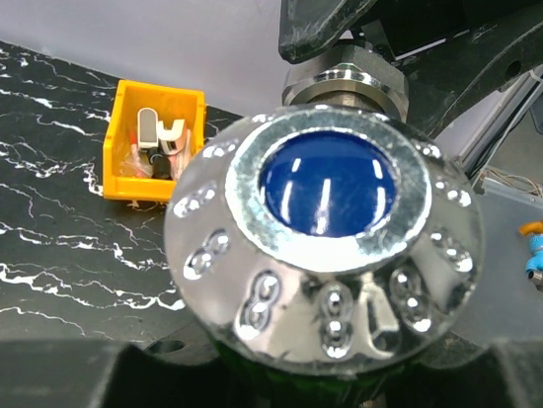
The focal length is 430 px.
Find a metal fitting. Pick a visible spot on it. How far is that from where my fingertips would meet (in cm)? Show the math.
Where the fingertips would meet: pixel (319, 263), depth ≈ 14.9 cm
Metal fitting: pixel (347, 77), depth ≈ 12.1 cm
Forward = object depth - fingertip depth = 12.1 - 14.9 = -2.8 cm
Right of the fingertips ≈ 0.8 cm
Down from the fingertips ≈ -5.6 cm
Straight-line distance = sqrt(forward^2 + right^2 + down^2) = sqrt((-2.8)^2 + 0.8^2 + (-5.6)^2) = 6.3 cm
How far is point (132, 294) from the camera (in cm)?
49.9
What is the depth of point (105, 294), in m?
0.489
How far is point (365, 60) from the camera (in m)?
0.127
